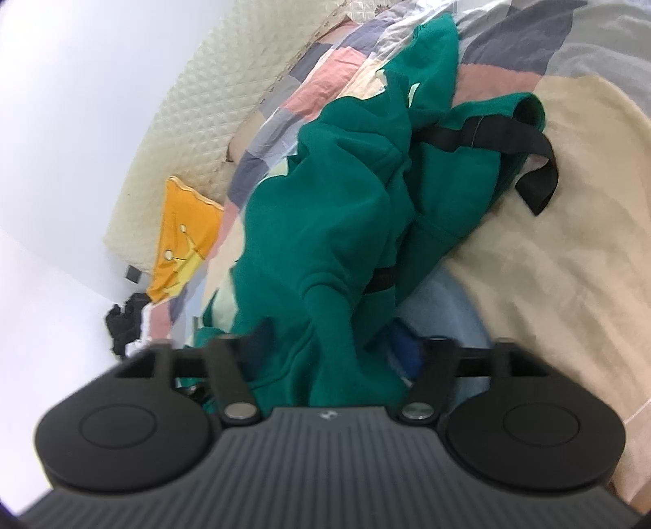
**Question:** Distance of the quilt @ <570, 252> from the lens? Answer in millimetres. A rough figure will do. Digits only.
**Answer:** 149

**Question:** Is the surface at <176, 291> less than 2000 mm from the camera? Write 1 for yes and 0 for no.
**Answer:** 1

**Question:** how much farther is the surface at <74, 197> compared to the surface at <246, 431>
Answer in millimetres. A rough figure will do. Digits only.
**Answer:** 1087

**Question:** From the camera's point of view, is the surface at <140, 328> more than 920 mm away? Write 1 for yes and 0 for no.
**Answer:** 1

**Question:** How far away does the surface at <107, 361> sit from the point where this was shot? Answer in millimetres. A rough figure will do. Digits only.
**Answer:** 1251

